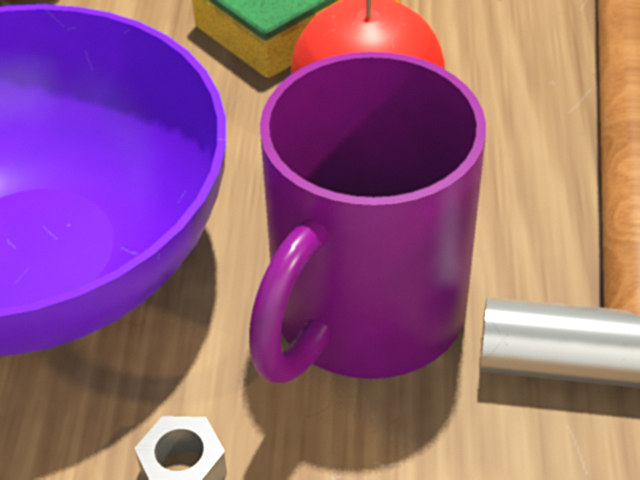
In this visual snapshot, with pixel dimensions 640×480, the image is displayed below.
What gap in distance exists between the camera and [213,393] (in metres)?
0.427

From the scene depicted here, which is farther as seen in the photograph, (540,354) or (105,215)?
(105,215)

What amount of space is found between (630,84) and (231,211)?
0.172 m

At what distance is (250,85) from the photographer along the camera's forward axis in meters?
0.540

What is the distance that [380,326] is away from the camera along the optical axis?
0.408 metres

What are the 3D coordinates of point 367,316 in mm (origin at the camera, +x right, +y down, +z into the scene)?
(16, 26, 404)

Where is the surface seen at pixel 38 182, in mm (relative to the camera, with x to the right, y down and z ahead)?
(-115, -24, 494)

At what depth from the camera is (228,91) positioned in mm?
537

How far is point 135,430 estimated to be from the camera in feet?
1.370

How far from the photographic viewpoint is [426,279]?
0.396 m

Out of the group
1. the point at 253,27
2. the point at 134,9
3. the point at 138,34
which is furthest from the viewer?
the point at 134,9

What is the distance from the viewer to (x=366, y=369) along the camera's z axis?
0.426 metres

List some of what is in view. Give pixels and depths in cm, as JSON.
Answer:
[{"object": "mug", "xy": [366, 249], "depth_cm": 37.9}]

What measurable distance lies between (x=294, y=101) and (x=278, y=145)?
0.016m

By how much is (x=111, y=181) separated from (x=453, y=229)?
16.6 cm

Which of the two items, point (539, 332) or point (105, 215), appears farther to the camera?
point (105, 215)

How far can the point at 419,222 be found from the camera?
374 millimetres
